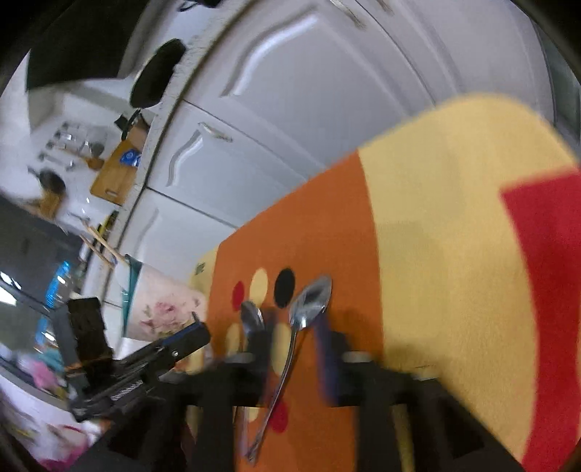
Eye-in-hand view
Operator: Is the gap between the camera and pixel x=404, y=251 smaller than 9 cm? Return a boolean.
Robot: false
Operator: Can you tell me whether pixel x=357, y=256 or pixel x=211, y=324 is closer to the camera?
Robot: pixel x=357, y=256
Operator: checking depth order, pixel x=442, y=321 or pixel x=299, y=245 nearer the camera?
Robot: pixel x=442, y=321
Operator: Quick one: depth of pixel x=398, y=383? Give it in cm. Leave out the unit.
Robot: 7
Operator: What depth does the camera see pixel x=258, y=422 at? Give it in cm. Leave out the unit.
Robot: 16
